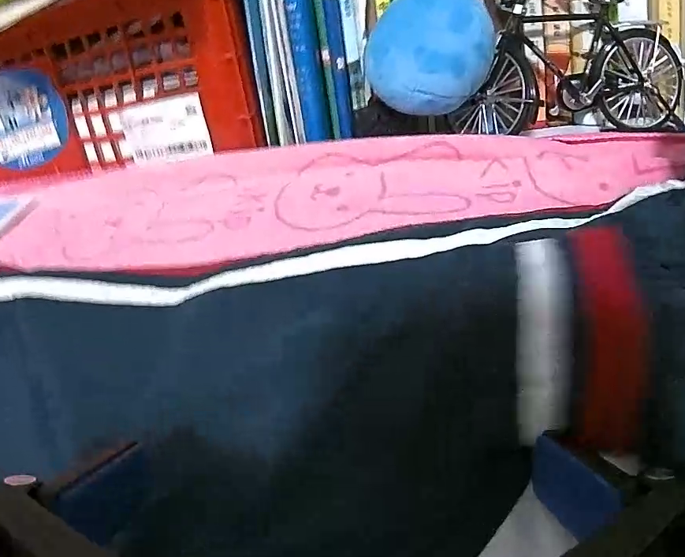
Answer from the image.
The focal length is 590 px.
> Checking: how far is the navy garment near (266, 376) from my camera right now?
roughly 18.1 cm
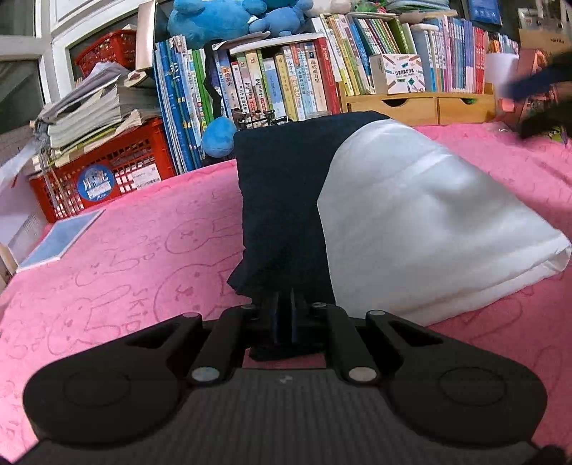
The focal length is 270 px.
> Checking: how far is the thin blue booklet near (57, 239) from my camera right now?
roughly 37.2 cm
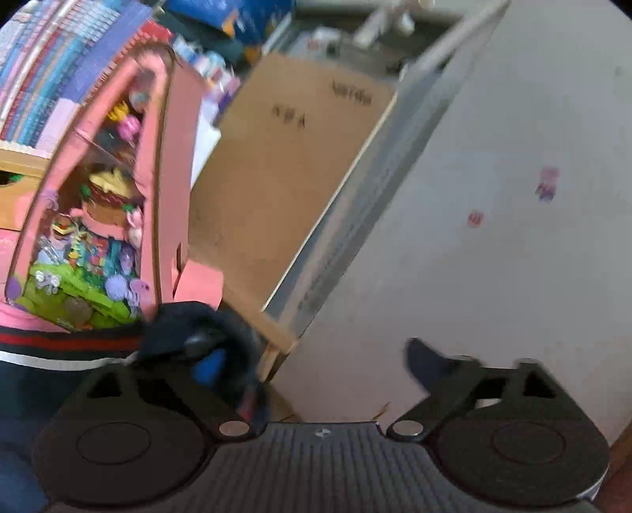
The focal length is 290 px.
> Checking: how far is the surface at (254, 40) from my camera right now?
roughly 28.2 cm
